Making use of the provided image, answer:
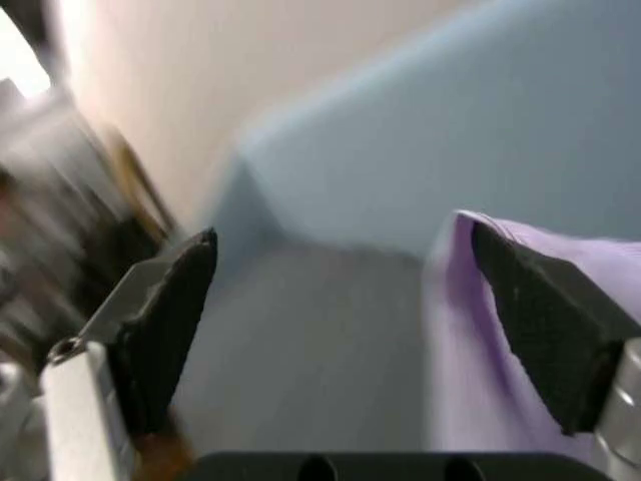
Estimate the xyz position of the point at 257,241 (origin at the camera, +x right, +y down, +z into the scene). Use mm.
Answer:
(-259, -6, 1405)

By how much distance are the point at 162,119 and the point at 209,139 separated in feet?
1.884

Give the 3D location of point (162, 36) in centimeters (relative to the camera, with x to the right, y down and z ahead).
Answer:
(-74.6, -74.4, 154.9)

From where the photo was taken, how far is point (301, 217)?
1.204 metres

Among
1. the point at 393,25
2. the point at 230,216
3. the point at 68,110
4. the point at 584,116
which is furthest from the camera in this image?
the point at 68,110

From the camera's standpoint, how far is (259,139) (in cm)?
116.8

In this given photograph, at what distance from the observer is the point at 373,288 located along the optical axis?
0.792 meters

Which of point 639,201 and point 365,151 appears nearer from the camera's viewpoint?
point 639,201

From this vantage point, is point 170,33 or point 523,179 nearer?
point 523,179

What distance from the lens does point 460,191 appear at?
676 mm

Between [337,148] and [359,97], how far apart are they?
0.154 metres

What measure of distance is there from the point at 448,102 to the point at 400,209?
257mm

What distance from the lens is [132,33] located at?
1.765m

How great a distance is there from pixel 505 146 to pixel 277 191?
84.0 centimetres

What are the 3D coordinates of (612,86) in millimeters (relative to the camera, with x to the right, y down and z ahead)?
(399, -158, 435)

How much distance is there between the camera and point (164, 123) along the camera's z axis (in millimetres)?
2069

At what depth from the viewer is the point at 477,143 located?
1.974 feet

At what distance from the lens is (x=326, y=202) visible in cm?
104.1

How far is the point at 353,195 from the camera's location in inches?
36.46

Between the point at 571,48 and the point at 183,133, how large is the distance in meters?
1.894

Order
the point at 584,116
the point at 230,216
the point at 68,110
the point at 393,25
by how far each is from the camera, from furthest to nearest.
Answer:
the point at 68,110 → the point at 230,216 → the point at 393,25 → the point at 584,116

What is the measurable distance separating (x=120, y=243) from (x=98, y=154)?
3.098m

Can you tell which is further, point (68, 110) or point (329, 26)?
point (68, 110)
